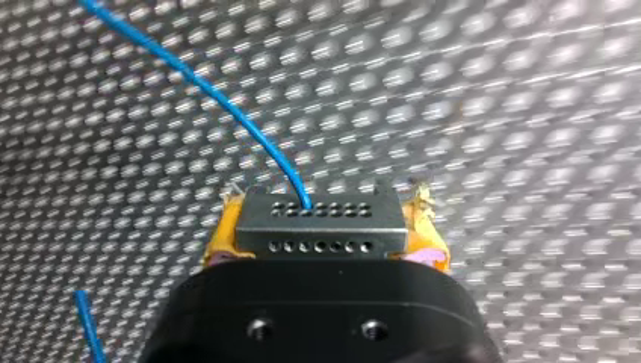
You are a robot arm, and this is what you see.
Tell me how far into the scene the point at (584,300) sits, measured from the camera. Report lengths in cm. A rough figure will do. Answer in JSON.
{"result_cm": 26}

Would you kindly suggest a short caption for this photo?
Gripper above a textured metal surface

Which sits in front relative to the camera, the grey connector at (318,223) or the point at (197,315)? Answer in JSON.
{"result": "point at (197,315)"}

How far is the point at (64,263) from me, looking through this camera in cm? A rough figure will do. Answer in JSON.
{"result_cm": 40}

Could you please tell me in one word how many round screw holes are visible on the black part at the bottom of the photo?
Two

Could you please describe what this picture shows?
A black gripper with a grey piece full of small holes and orange material on either side is seen over a shiny, dimpled metallic surface, with a blue wire reaching the grey piece and another bit of blue at the lower left.

Estimate how far the point at (637,283) lies from the grey connector at (318,223) in the physical scene. Report lengths in cm. A rough figure will do. Answer in JSON.
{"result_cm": 22}

